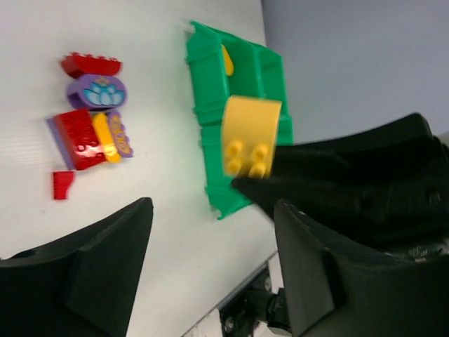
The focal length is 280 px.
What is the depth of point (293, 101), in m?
0.76
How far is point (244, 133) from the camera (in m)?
0.16
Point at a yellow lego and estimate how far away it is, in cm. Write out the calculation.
Location: (250, 117)
Endpoints: (242, 175), (254, 97)
Apparent size = sqrt((254 - 242)^2 + (175 - 97)^2) = 79 px
Actual size ≈ 4.9 cm
Depth = focal length * actual size / apparent size = 280 * 4.9 / 79 = 17.4 cm
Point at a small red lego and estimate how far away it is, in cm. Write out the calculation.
Location: (63, 178)
Endpoints: (63, 171), (63, 199)
Apparent size = 199 - 171 = 28 px
Actual size ≈ 3.1 cm
Depth = focal length * actual size / apparent size = 280 * 3.1 / 28 = 31.0 cm
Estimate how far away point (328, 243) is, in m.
0.09
